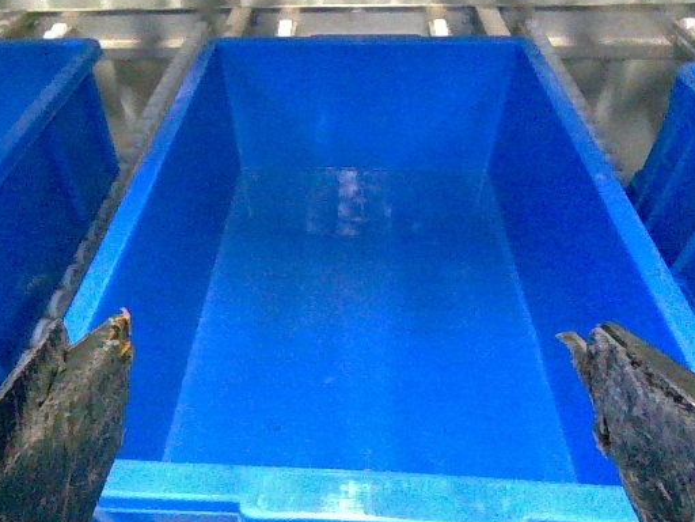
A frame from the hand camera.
gripper-frame up/down to the box at (359, 492) = down 0.148m
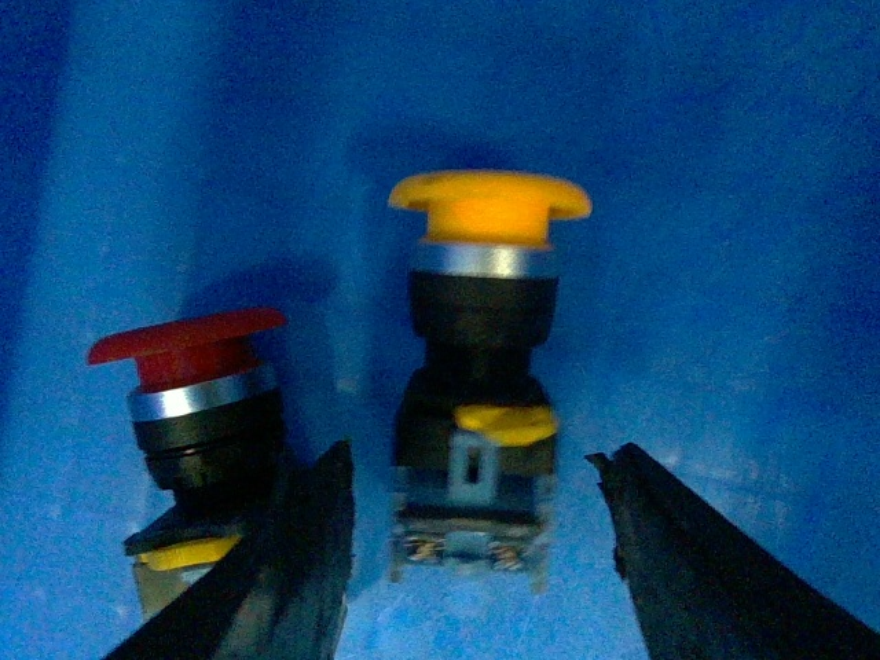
gripper-frame up/down to the red button at (194, 399) = up 0.004m
